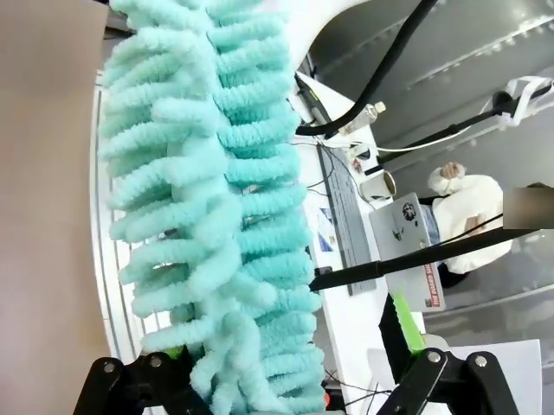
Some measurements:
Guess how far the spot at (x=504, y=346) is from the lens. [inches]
15.0 in.
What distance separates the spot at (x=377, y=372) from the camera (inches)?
It's 23.9 in away.
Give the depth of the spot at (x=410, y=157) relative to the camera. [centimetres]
226.5 cm, roughly.
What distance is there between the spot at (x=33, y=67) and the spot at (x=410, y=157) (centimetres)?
About 239.7 cm, straight-line.
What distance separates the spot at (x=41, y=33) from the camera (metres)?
About 0.360 m from the camera.
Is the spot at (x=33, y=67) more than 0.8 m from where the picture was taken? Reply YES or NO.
NO.
